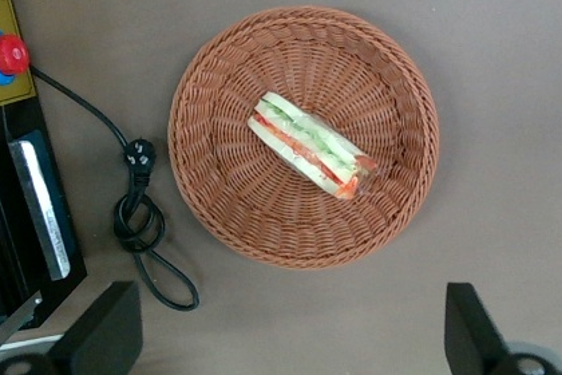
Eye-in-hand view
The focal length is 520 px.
**Question:** The basket — how wide is it in reality?
1) 29.1 cm 2) 215.5 cm 3) 110.5 cm 4) 56.7 cm
**Answer:** 1)

**Question:** Grasp planning: width of the sandwich?
1) 2.3 cm 2) 7.9 cm 3) 3.5 cm 4) 5.3 cm
**Answer:** 4)

**Question:** Which one is closer to the lens, the basket or the sandwich, in this image?
1) the sandwich 2) the basket
**Answer:** 1)

**Question:** Let me check the distance from the basket at pixel column 226, row 184 to the sandwich at pixel column 311, row 146.
1) 14.8 cm 2) 7.0 cm
**Answer:** 1)

